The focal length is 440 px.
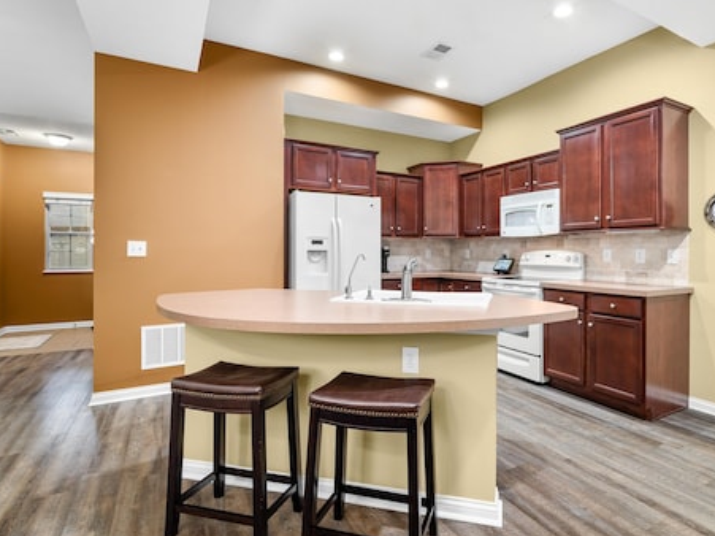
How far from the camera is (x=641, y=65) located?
11.0 feet

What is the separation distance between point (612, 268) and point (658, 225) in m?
0.80

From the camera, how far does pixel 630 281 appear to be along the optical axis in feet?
11.5

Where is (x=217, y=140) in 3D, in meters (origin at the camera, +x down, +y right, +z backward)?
(-1.11, -1.17, -3.94)

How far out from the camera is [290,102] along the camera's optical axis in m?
4.49

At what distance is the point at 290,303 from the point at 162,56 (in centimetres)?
254

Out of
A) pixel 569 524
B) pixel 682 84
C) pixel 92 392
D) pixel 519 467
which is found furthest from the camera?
pixel 92 392

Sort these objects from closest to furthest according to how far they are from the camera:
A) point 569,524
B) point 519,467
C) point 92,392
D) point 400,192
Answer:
point 569,524, point 519,467, point 92,392, point 400,192

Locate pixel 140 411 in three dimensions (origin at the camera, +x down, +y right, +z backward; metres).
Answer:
(1.05, -1.57, -3.54)

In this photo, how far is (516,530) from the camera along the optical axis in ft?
6.08

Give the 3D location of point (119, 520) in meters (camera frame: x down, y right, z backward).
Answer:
(1.11, -1.02, -2.15)

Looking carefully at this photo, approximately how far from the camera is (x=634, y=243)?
3.49 m

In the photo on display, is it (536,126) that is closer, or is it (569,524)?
(569,524)

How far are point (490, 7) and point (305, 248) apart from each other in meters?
2.50

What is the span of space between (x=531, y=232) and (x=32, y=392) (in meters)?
4.67

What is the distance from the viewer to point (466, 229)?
524 centimetres

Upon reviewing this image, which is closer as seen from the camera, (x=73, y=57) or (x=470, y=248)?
(x=73, y=57)

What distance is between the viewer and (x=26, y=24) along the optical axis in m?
3.55

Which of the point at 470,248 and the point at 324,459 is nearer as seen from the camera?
the point at 324,459

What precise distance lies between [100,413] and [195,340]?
1657 millimetres

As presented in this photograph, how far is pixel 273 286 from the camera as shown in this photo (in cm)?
420

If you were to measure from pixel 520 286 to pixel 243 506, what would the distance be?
277 cm

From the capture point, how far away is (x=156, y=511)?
2.21 metres
